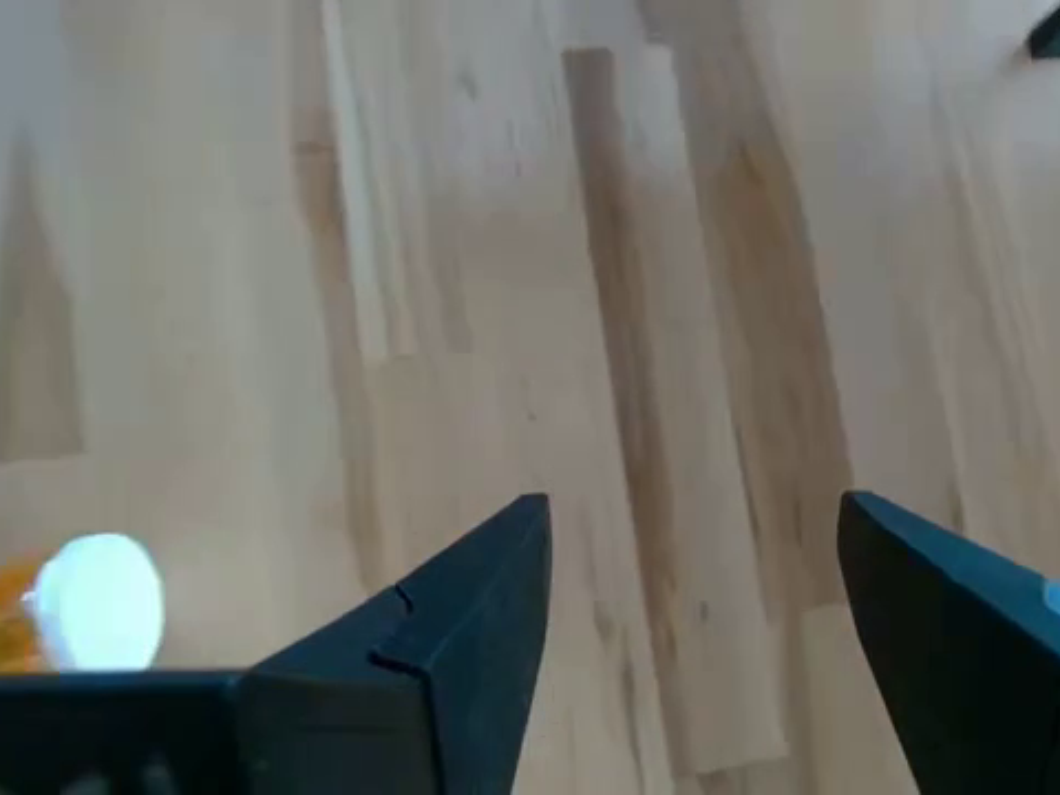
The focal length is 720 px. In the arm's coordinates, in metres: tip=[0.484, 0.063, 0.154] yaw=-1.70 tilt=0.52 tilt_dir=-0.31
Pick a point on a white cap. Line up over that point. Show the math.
White cap: at (98, 597)
Going straight down, the gripper lands at: (624, 509)
Error right in the picture: about -0.158 m
Error up in the picture: about -0.026 m
Picture right, in the arm's axes = (cos(yaw), sin(yaw)) = (cos(-1.70), sin(-1.70)) = (-0.129, -0.992)
Picture up, in the arm's axes = (-sin(yaw), cos(yaw)) = (0.992, -0.129)
Move = error right * picture right + error up * picture up = -0.158 * (-0.129, -0.992) + (-0.026) * (0.992, -0.129) = (-0.005, 0.160) m
Target = tip + move = (0.484, 0.063) + (-0.005, 0.160) = (0.479, 0.223) m
Distance to move = sqrt((-0.005)^2 + 0.160^2) = 0.160 m
Already lined up (within 0.02 m)? 0.160 >= 0.02, so no
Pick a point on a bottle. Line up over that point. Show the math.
Bottle: at (58, 615)
Going straight down, the gripper lands at: (624, 509)
Error right in the picture: about -0.161 m
Error up in the picture: about -0.029 m
Picture right, in the arm's axes = (cos(yaw), sin(yaw)) = (cos(-1.70), sin(-1.70)) = (-0.129, -0.992)
Picture up, in the arm's axes = (-sin(yaw), cos(yaw)) = (0.992, -0.129)
Move = error right * picture right + error up * picture up = -0.161 * (-0.129, -0.992) + (-0.029) * (0.992, -0.129) = (-0.008, 0.163) m
Target = tip + move = (0.484, 0.063) + (-0.008, 0.163) = (0.476, 0.226) m
Distance to move = sqrt((-0.008)^2 + 0.163^2) = 0.163 m
Already lined up (within 0.02 m)? 0.163 >= 0.02, so no
